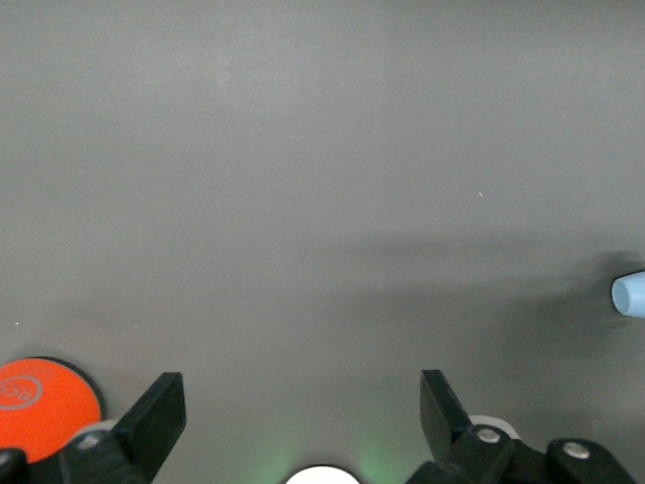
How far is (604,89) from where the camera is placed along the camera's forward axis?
52.2cm

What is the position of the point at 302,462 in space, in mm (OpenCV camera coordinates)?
(-34, 378, 689)

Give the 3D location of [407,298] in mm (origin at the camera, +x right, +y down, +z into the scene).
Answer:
(127, 84, 604)

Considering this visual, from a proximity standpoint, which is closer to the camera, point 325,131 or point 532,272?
point 325,131

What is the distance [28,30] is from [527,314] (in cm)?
78.8

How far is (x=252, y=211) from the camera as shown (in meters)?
0.575

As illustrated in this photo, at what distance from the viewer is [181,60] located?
1.723ft

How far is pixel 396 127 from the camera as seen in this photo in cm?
54.0

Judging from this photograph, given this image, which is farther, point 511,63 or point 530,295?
point 530,295

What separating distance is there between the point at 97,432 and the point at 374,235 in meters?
0.490

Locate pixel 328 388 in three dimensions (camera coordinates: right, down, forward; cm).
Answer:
(1.0, 23.5, 64.9)

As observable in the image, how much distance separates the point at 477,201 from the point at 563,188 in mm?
122

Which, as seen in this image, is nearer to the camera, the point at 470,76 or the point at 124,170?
the point at 470,76

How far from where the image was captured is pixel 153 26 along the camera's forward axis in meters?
0.515

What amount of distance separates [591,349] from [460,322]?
0.704 ft

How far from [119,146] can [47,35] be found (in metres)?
0.157

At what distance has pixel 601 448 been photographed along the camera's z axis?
96 millimetres

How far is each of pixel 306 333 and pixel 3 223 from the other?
1.539 ft

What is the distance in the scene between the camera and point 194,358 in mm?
639

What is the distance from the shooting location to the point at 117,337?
0.632 m

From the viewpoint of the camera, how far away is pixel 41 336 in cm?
63.4
